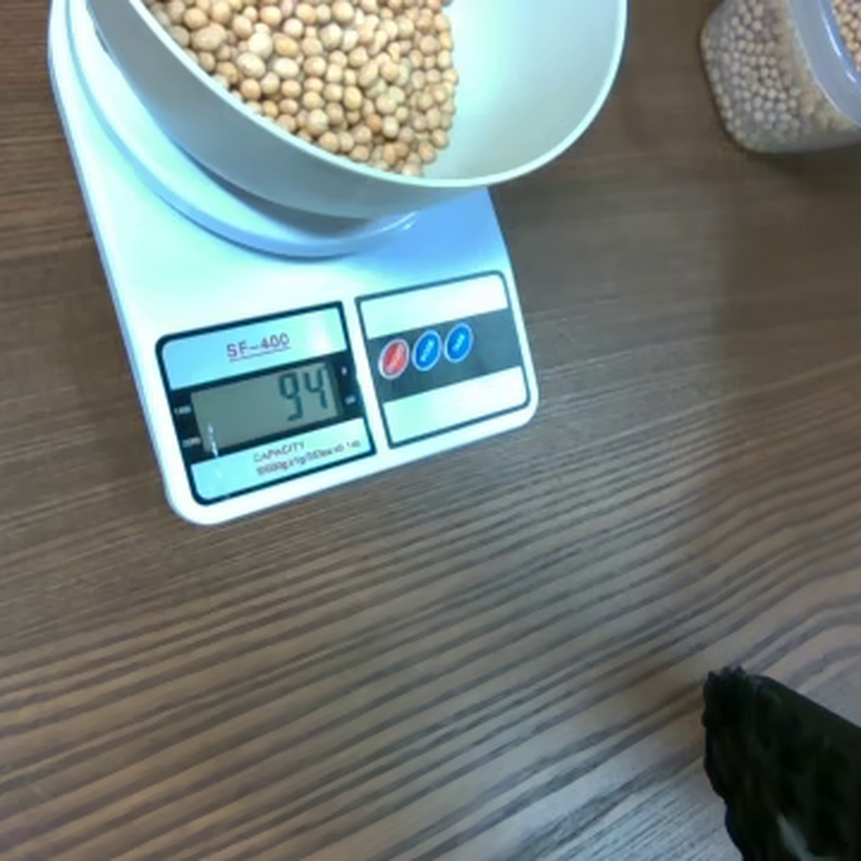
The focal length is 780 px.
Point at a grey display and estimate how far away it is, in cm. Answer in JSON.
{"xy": [281, 402], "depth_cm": 26.2}
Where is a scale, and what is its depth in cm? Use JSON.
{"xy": [328, 338], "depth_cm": 27.0}
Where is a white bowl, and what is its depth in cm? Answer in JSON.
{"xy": [536, 46], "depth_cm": 26.2}
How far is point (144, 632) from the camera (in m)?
0.25
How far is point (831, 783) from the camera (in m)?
0.07
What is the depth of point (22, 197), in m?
0.25
